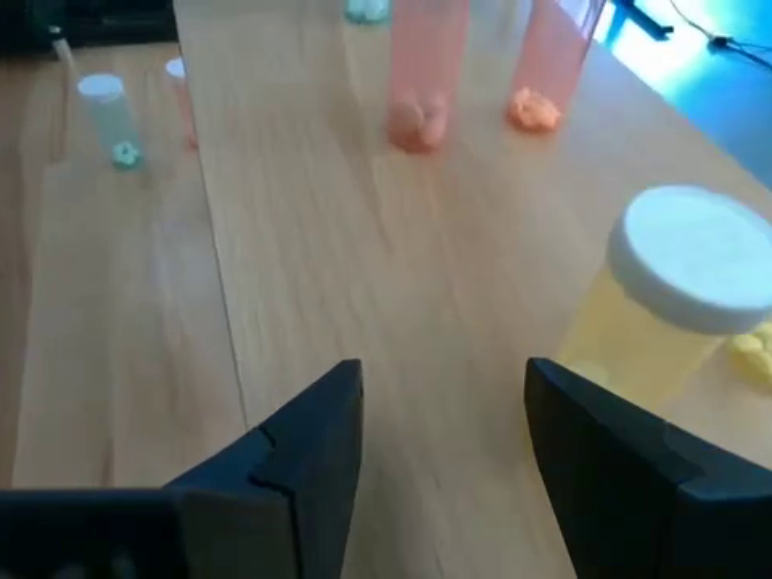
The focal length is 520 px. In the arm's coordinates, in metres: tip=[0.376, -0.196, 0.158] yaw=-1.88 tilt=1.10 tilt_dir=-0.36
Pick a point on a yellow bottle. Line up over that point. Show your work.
Yellow bottle: at (690, 306)
Where the gripper would land: (440, 422)
Gap right in the image ≈ 0.027 m
Gap up in the image ≈ -0.011 m, ignoring height (the point only appears above the landing spot because of the viewpoint)
Image right, in the arm's axes = (cos(yaw), sin(yaw)) = (cos(-1.88), sin(-1.88)) = (-0.304, -0.953)
Image up, in the arm's axes = (-sin(yaw), cos(yaw)) = (0.953, -0.304)
Move = gap right * image right + gap up * image up = 0.027 * (-0.304, -0.953) + (-0.011) * (0.953, -0.304) = (-0.019, -0.022) m
Target = tip + move = (0.376, -0.196) + (-0.019, -0.022) = (0.357, -0.218) m
Distance to move = sqrt((-0.019)^2 + (-0.022)^2) = 0.029 m
Lined up to begin with (within 0.02 m)? 0.029 >= 0.02, so no
